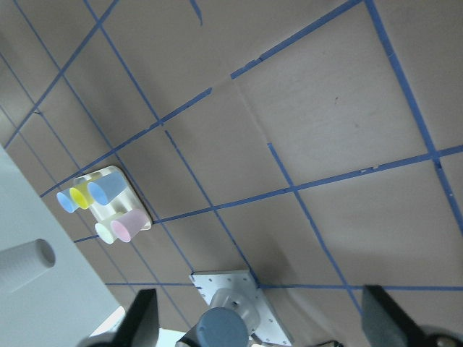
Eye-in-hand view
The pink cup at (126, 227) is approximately six centimetres in width.
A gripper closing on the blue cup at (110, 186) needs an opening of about seven centimetres.
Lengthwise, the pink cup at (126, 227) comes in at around ten centimetres.
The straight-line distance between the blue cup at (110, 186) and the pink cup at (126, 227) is twelve centimetres.
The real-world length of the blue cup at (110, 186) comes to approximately ten centimetres.
